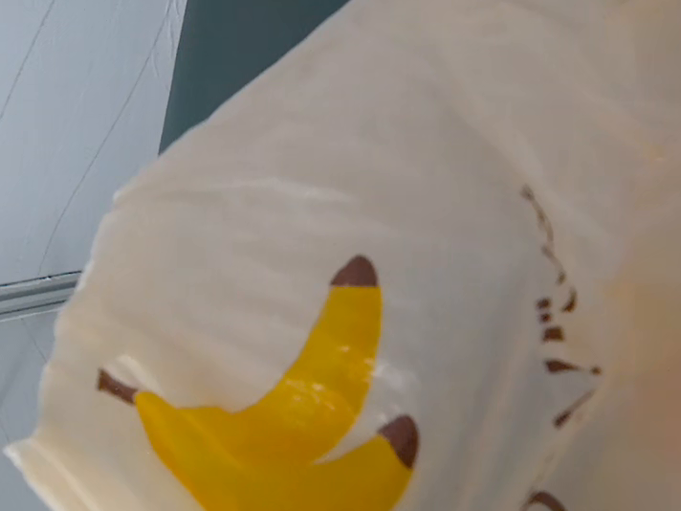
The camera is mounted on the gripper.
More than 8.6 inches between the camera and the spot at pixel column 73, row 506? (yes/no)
no
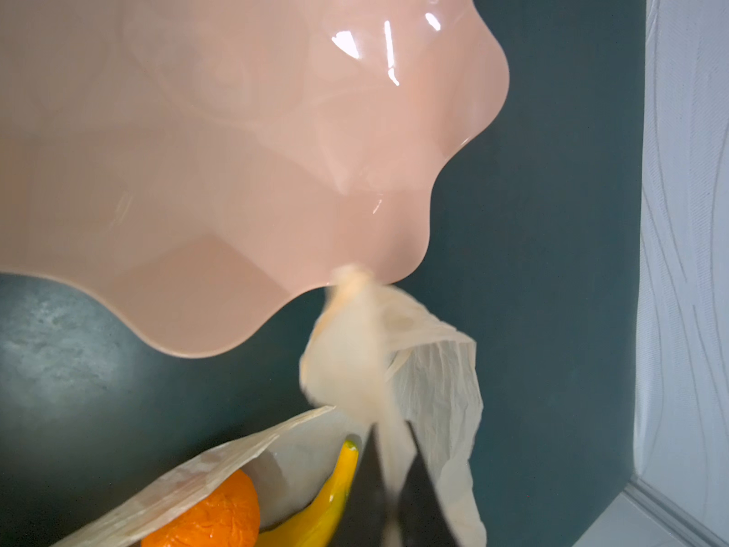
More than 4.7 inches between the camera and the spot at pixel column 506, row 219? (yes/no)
yes
